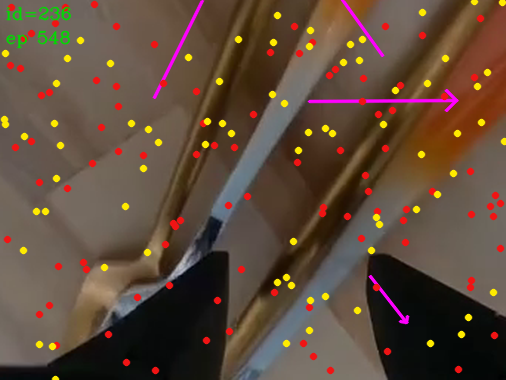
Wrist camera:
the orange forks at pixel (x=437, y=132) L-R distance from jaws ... Right: 2.8 centimeters.
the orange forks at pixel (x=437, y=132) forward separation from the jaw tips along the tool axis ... 0.6 centimeters.
